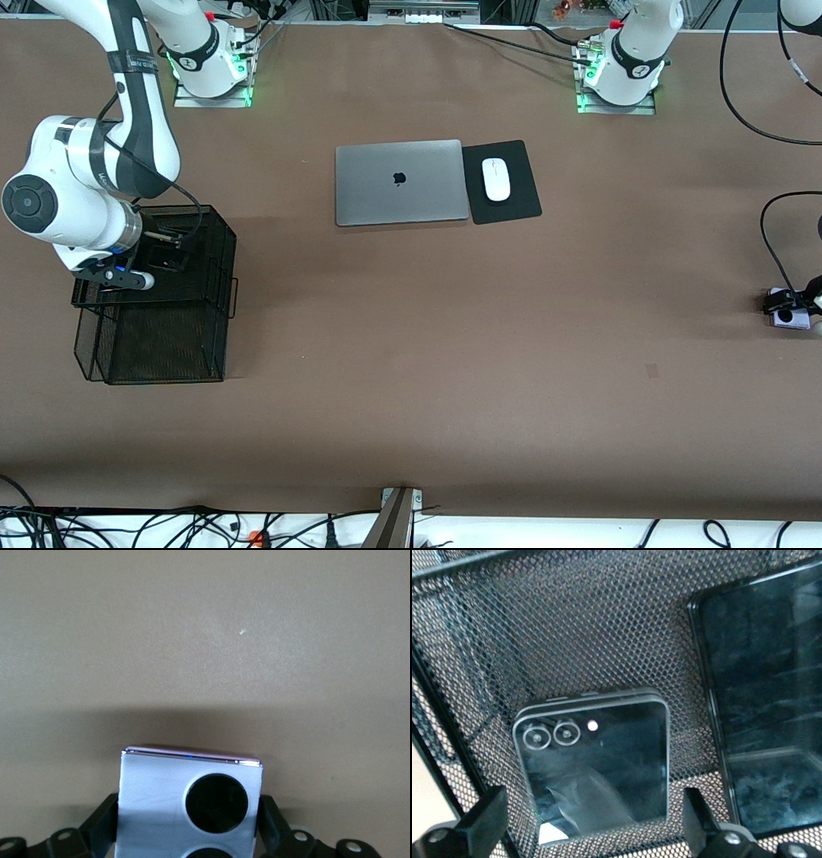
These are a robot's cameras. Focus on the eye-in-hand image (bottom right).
Work out how far left or right the long black slab at <779, 692> is from the claw. Answer: 0.09 m to the right, roughly.
Is the long black slab at <779, 692> higher or lower than the gripper's aim point in the wrist camera, and by what distance? Answer: Target offset 0.06 m up.
Need depth of the squarish black flip phone at <592, 766> from the camera. Answer: It's about 0.16 m away.
End effector frame, image vertical: up or down toward the squarish black flip phone at <592, 766>? Answer: Up, in the camera frame.
